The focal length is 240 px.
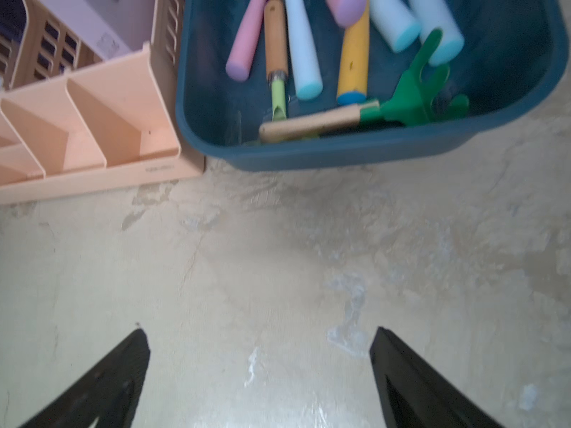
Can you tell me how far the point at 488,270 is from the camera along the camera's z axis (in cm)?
19.6

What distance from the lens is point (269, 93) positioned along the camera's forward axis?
25.7cm

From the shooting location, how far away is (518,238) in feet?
0.648

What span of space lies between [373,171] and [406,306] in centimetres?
10.7

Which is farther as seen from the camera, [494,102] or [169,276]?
[169,276]

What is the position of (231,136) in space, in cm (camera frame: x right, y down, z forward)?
(-5.8, -7.6, 24.7)

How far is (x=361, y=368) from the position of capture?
0.193 m

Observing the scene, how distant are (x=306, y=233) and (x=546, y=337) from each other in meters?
0.174

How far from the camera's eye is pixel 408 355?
0.272 feet

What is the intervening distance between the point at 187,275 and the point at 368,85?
0.248 meters

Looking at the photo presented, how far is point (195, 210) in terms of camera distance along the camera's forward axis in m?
0.246

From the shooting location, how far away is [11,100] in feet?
0.662

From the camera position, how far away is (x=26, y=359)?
0.785ft

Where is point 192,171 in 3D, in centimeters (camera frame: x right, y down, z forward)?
(-9.5, -4.1, 23.5)

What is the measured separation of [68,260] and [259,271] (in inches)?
9.29

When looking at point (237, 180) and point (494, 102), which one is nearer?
point (494, 102)

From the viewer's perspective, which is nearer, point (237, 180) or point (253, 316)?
point (253, 316)

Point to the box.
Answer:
[331, 155]
